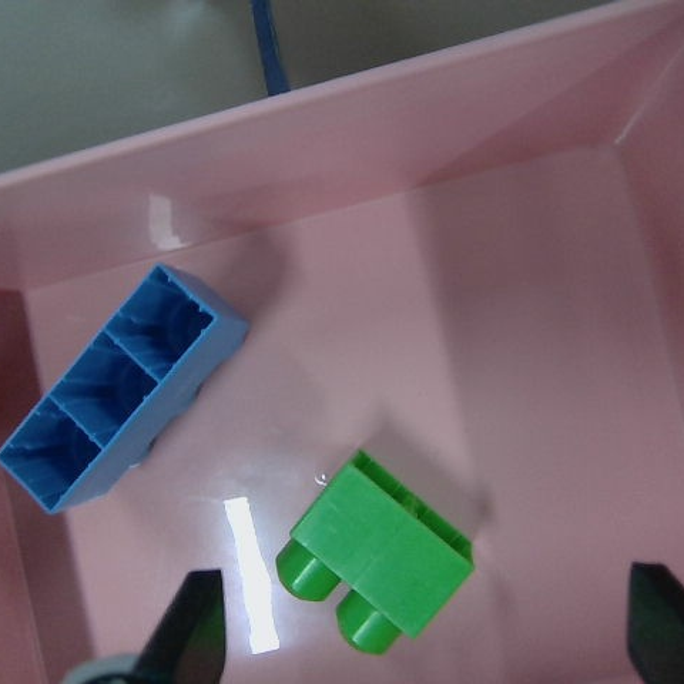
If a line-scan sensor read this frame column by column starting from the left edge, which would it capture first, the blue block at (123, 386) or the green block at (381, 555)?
the blue block

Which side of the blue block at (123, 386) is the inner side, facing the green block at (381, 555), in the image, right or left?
right

